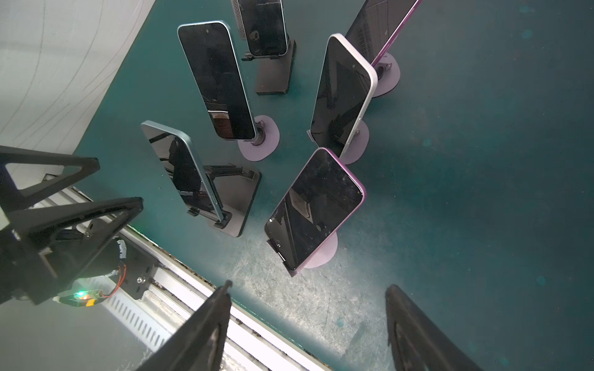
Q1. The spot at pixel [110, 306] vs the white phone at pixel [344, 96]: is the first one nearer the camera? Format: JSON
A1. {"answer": false}

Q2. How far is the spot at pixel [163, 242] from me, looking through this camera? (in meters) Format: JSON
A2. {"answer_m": 0.395}

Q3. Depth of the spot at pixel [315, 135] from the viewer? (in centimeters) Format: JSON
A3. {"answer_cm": 31.0}

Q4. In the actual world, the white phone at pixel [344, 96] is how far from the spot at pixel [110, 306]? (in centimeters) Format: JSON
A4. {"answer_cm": 53.9}

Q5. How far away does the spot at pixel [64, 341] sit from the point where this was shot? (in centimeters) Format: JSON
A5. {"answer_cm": 39.5}

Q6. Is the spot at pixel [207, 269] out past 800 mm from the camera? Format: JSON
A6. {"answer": false}

